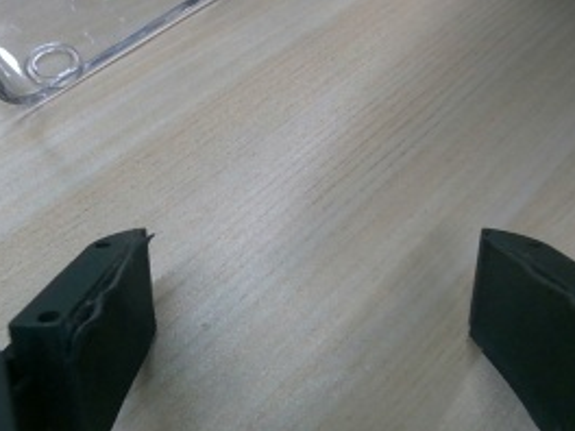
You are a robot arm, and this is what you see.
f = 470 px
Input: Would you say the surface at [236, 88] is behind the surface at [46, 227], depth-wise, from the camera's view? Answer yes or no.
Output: yes
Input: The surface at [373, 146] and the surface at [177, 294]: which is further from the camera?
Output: the surface at [373, 146]
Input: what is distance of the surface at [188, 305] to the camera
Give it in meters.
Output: around 0.114 metres
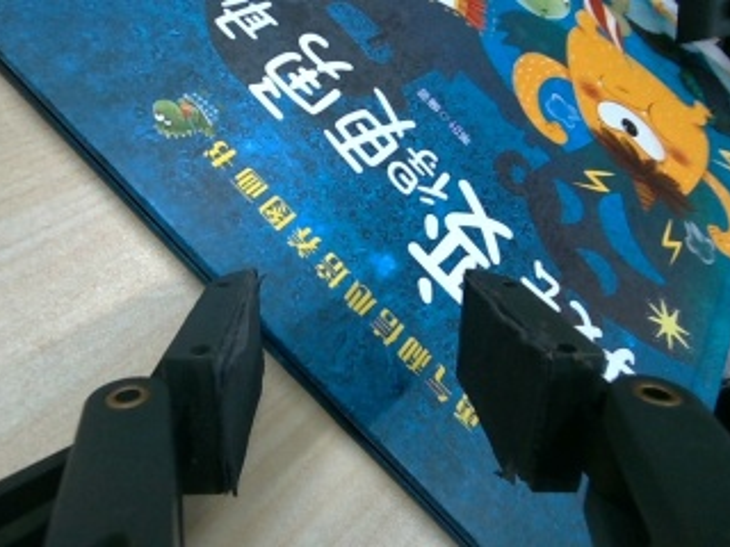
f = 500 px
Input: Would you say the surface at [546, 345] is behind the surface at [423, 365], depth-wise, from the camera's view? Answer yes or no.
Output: no
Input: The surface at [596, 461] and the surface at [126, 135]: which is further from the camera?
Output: the surface at [126, 135]
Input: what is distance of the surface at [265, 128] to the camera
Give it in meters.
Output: around 0.129 metres
